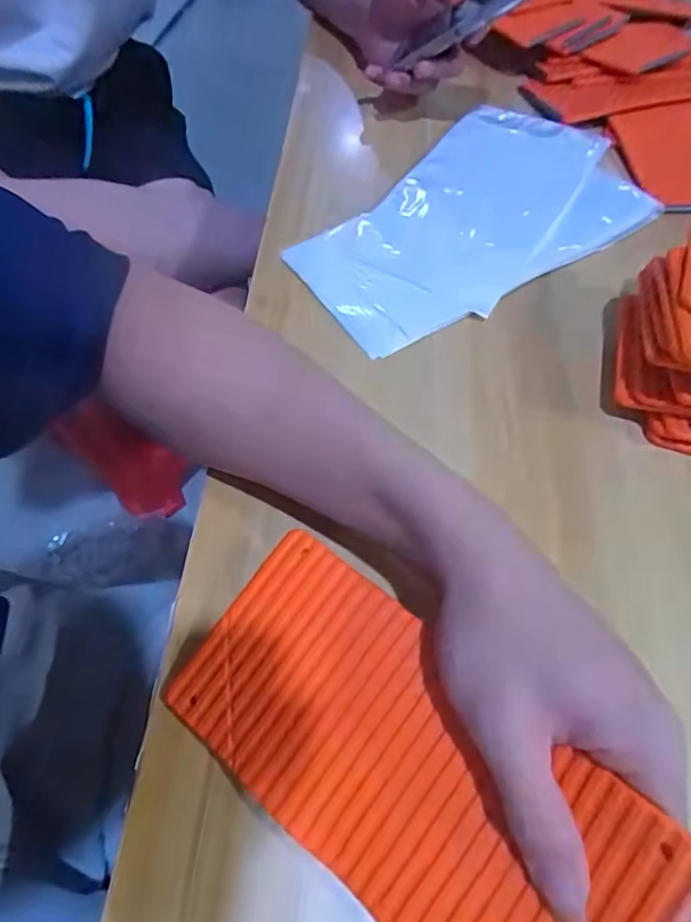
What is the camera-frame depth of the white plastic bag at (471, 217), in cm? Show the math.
Edges: (345, 333), (606, 139)
Physical size parallel to the image plane: about 26.8 cm
Size in pixels = sqrt((606 - 345)^2 + (333 - 139)^2) = 325 px
Focal length: about 540 px
Depth = focal length * physical size / size in pixels = 540 * 26.8 / 325 = 44.5 cm
